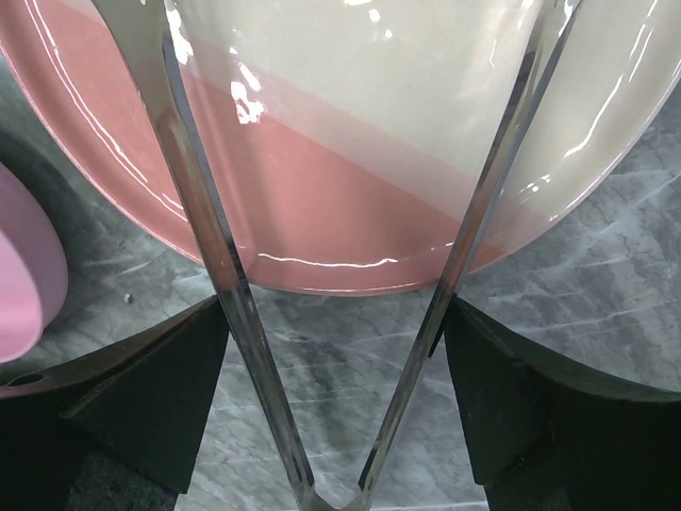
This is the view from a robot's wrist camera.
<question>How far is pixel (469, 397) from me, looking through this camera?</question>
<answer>~4.6 inches</answer>
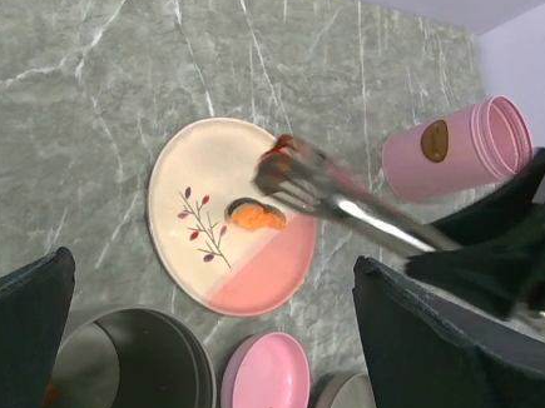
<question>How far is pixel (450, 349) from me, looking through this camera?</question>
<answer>~3.4 inches</answer>
